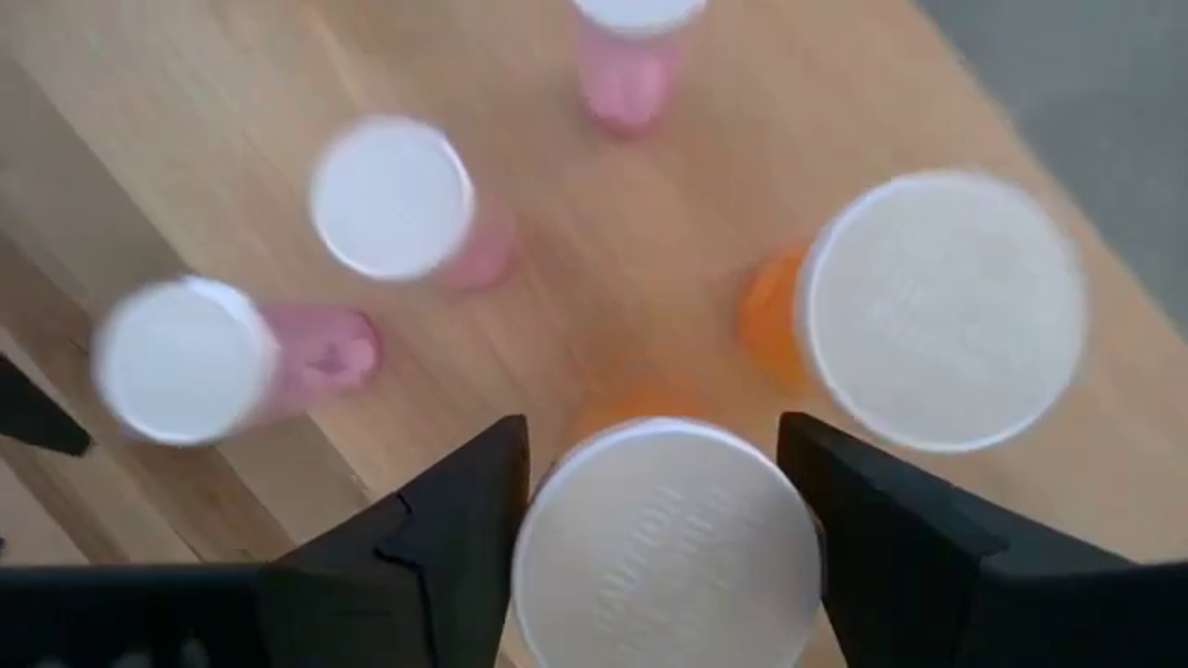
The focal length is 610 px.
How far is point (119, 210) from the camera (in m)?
0.299
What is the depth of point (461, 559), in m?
0.069
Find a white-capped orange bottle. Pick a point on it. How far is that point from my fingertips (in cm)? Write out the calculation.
Where the fingertips would meet: at (664, 438), depth ~ 10.9 cm
White-capped orange bottle: at (667, 546), depth ~ 7.8 cm
Forward = object depth - fingertip depth = 7.8 - 10.9 = -3.1 cm
Right of the fingertips ~ -0.3 cm
Down from the fingertips ~ 0.9 cm
Total distance = sqrt(forward**2 + right**2 + down**2) = sqrt((-3.1)**2 + (-0.3)**2 + 0.9**2) = 3.2 cm
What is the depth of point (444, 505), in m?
0.070
